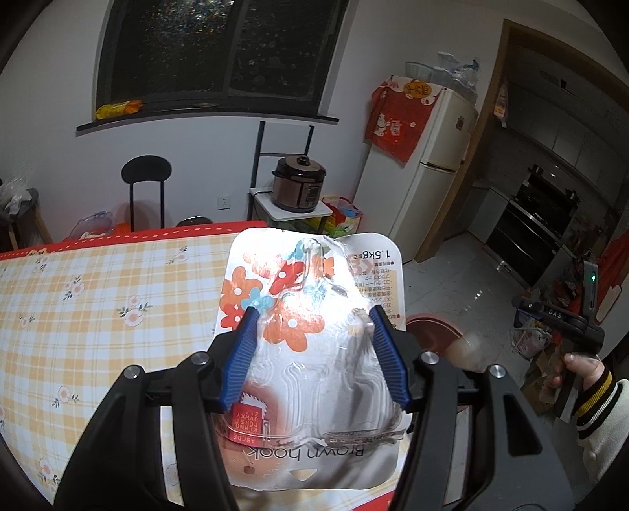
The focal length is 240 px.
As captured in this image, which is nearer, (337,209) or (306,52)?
(306,52)

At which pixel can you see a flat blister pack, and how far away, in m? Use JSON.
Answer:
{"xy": [315, 299], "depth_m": 0.135}

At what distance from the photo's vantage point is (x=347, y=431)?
0.094 m

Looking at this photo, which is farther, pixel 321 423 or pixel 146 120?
pixel 146 120

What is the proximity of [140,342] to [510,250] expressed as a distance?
344.9 cm

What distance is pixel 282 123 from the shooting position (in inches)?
51.48

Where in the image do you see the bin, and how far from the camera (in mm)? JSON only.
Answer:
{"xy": [433, 334], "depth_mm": 546}

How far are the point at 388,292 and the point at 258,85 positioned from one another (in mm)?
1529

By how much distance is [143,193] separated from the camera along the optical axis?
1078mm

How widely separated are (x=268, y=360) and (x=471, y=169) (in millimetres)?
1992

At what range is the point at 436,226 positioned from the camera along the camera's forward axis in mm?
1793

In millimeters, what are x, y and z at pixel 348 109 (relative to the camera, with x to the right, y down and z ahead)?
(233, -992, 1467)

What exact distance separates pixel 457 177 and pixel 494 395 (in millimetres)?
1911

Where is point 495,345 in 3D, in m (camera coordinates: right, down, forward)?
(1.430, 0.736, 1.415)

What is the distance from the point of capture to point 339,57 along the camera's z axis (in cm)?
119.5

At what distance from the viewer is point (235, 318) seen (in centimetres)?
12.4

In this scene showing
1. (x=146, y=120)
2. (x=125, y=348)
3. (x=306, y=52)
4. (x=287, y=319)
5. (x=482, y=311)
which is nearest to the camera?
(x=287, y=319)

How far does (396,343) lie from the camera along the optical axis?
8.5cm

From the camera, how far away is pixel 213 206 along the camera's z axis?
56.34 inches

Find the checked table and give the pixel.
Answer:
(98, 299)
